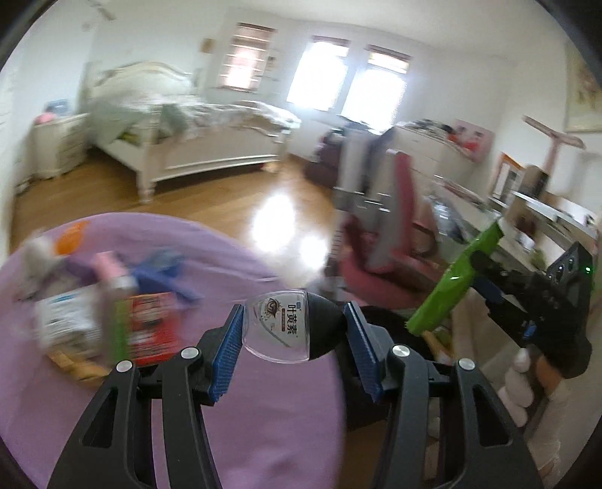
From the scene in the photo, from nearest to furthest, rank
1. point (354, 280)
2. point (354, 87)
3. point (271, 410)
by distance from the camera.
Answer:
point (271, 410) < point (354, 280) < point (354, 87)

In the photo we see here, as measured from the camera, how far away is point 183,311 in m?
0.255

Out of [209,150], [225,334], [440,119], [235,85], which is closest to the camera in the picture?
[225,334]

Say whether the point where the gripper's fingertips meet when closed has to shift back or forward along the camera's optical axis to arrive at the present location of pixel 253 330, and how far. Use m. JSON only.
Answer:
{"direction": "back", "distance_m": 0.020}

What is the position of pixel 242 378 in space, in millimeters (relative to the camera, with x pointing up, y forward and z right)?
(-130, 209, -55)

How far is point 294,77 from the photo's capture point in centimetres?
316.4

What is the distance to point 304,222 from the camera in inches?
74.84

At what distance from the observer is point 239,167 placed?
2.548 meters

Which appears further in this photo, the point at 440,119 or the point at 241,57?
the point at 241,57

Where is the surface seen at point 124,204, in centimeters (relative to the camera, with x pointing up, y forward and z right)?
(33.8, 130.1, -122.4)

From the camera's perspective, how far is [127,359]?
0.155 m

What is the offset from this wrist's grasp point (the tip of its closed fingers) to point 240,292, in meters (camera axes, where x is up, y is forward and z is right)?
(-0.021, 0.175, -0.074)

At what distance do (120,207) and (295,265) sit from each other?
4.235ft

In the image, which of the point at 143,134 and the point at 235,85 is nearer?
the point at 143,134

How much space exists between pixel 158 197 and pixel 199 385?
1824mm

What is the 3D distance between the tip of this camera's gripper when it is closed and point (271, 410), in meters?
0.135

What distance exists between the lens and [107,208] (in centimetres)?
121.2

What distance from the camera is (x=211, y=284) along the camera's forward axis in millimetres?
302

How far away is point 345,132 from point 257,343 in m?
3.047

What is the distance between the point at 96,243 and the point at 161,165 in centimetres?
138.9

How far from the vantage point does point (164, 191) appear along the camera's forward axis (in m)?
1.606

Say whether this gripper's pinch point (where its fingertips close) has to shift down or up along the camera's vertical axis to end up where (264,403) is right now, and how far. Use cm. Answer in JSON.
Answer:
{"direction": "down", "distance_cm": 11.4}

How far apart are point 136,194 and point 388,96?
3362 mm

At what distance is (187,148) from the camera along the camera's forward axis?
4.830ft

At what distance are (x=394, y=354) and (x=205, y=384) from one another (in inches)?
2.57

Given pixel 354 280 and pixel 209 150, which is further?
pixel 209 150

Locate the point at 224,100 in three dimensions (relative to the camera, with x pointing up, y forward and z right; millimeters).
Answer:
(2676, 3352, -1279)
